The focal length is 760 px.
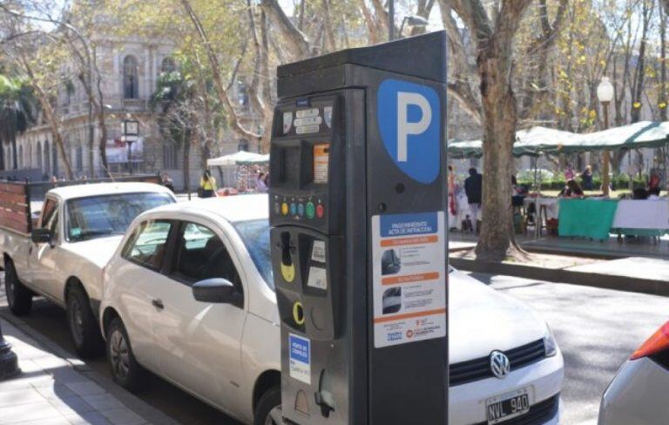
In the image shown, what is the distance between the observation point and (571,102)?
26.1 metres

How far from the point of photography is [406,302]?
3338 mm

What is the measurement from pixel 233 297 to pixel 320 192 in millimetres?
1717

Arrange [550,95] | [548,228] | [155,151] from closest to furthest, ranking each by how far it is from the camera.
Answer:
[548,228] < [550,95] < [155,151]

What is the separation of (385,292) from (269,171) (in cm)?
80

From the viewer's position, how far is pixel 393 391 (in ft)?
10.9

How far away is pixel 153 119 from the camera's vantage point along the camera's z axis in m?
59.5

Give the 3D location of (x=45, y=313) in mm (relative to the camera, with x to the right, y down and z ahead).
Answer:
(-3853, 1342, 10109)

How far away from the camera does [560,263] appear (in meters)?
13.3

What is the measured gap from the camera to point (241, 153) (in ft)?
136

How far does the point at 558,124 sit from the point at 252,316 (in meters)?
39.0

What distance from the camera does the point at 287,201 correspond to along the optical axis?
3.37m

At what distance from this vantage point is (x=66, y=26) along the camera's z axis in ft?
72.3

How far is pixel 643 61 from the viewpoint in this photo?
33781 millimetres

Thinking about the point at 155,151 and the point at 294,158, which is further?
the point at 155,151

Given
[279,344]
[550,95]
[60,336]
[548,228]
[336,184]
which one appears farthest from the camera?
[550,95]

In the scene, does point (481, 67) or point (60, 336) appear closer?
point (60, 336)

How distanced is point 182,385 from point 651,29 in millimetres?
31261

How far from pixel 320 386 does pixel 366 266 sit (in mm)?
614

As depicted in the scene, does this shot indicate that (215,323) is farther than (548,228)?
No

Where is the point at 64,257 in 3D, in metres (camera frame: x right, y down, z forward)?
(-2.90, 0.48, 8.13)

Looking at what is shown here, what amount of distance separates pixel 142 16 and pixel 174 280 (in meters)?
24.4

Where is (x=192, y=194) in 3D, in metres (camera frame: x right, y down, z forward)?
(-9.97, -1.26, 53.34)
